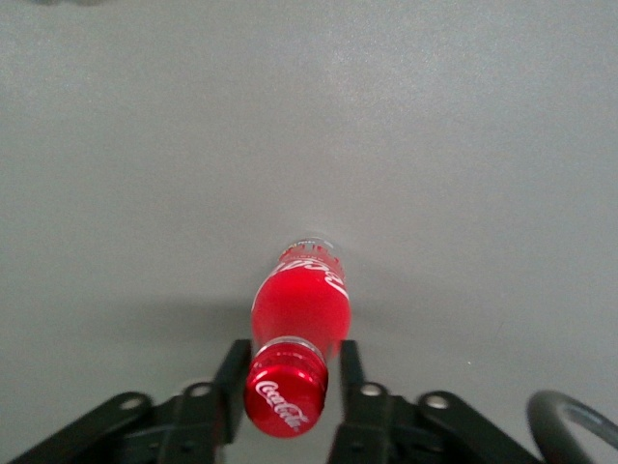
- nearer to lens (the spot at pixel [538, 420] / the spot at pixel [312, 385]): the spot at pixel [312, 385]
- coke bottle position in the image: [298, 305]
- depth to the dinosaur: dinosaur not visible
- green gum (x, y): green gum not visible
